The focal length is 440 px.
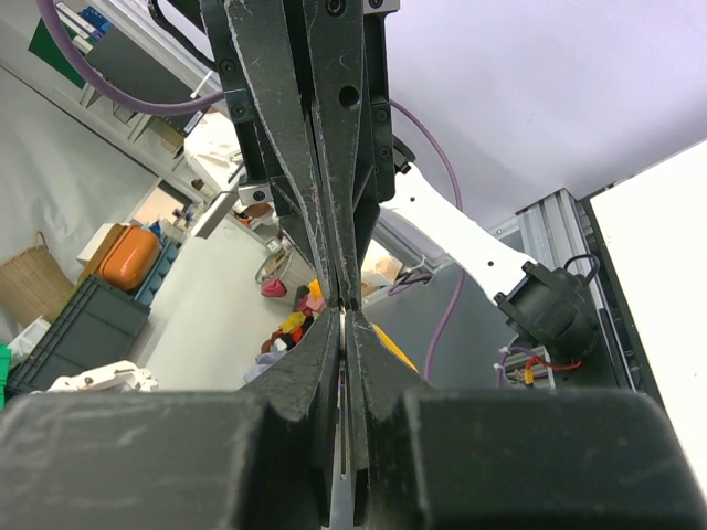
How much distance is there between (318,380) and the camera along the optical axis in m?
0.085

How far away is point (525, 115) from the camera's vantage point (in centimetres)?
64.8

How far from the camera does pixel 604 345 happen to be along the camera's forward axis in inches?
20.66

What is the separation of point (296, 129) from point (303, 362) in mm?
101

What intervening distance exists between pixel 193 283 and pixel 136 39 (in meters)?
2.093

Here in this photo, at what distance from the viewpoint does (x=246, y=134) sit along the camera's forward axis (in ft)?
0.648

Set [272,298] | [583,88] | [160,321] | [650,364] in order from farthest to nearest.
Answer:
[272,298], [160,321], [583,88], [650,364]

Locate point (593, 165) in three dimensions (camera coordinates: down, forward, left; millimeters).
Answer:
(-158, 691, -388)

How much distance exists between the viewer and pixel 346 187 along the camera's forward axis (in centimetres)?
16.1

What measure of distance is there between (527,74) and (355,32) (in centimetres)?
54.0

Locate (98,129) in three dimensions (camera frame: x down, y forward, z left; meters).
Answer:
(-0.847, 2.721, 1.594)

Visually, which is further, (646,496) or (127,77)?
(127,77)

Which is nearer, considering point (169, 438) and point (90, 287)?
point (169, 438)

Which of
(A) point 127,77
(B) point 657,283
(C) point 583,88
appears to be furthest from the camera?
(A) point 127,77

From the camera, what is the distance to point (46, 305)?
6.297ft

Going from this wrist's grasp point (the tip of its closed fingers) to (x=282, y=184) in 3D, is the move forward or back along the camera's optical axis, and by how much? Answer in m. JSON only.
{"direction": "forward", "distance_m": 0.051}

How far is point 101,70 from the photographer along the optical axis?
784 millimetres

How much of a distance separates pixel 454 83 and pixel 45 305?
2036mm

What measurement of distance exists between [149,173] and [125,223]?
1.510 ft

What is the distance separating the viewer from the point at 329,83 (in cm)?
16.2

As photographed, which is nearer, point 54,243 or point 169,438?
point 169,438

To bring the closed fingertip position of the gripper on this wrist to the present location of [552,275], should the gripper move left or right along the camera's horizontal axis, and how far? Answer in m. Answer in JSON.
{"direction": "right", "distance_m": 0.222}

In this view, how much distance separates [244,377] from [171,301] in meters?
0.587

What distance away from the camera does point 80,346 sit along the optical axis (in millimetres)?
1897

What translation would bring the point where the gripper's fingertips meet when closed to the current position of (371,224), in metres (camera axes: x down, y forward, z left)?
(-0.037, 0.061, -0.013)

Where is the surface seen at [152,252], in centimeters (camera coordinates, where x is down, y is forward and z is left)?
(-6.3, 242.5, 110.9)

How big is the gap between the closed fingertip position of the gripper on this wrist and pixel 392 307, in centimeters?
76.9
